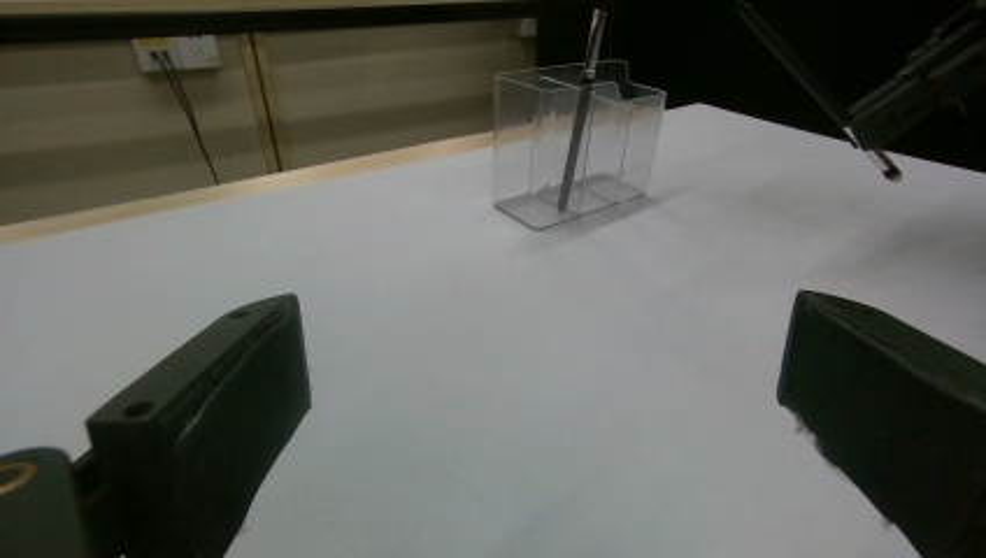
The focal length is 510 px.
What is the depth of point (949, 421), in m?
0.062
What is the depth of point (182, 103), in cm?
123.4
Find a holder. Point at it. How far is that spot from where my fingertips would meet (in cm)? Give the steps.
Where the fingertips would meet: at (537, 313), depth ≈ 11.4 cm
Holder: at (601, 140), depth ≈ 36.3 cm
Ahead = object depth - fingertip depth = 36.3 - 11.4 = 24.9 cm
Right of the fingertips ≈ 6.7 cm
Down from the fingertips ≈ -10.8 cm
Total distance = sqrt(ahead^2 + right^2 + down^2) = sqrt(24.9^2 + 6.7^2 + (-10.8)^2) = 28.0 cm
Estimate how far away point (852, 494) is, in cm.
19.4
